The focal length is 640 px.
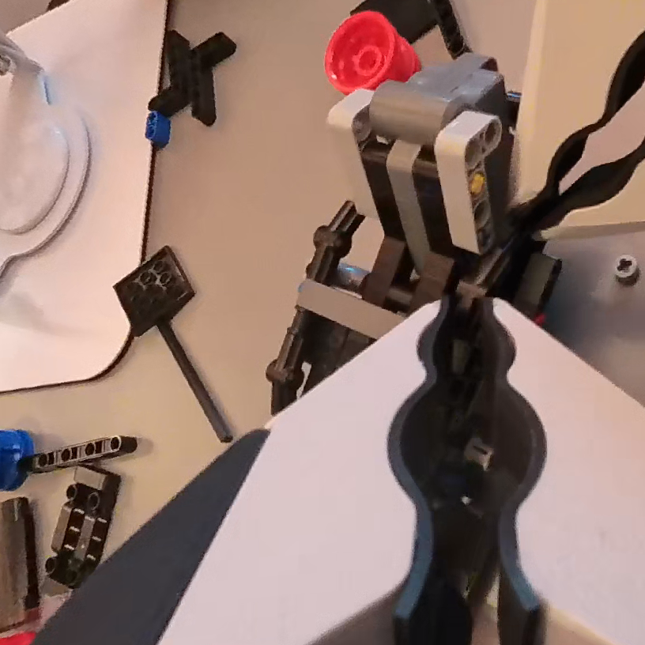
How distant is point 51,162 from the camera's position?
1.251 feet

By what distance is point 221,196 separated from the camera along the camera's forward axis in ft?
1.022

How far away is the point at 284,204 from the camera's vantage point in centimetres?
28.5

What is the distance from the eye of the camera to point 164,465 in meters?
0.290

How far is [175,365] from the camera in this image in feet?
0.992
